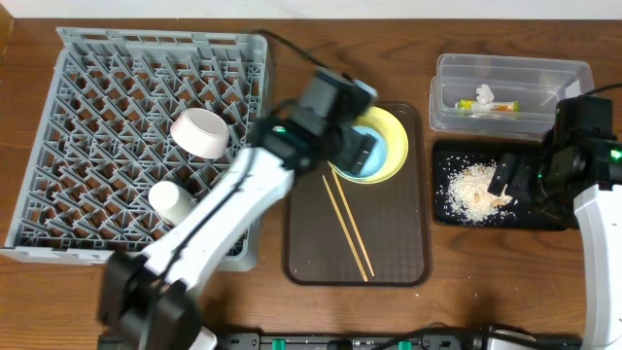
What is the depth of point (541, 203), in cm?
63.0
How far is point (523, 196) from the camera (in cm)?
64.5
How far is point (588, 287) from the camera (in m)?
0.45
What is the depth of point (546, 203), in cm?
61.8
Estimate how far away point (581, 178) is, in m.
0.48
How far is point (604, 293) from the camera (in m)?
0.42
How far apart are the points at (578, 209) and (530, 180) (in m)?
0.17
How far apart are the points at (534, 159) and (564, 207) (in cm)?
7.9
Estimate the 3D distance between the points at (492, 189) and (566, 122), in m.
0.15
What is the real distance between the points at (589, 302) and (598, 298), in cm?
1.7
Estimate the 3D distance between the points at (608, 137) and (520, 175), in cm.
13.9
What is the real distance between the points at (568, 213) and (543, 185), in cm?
7.4
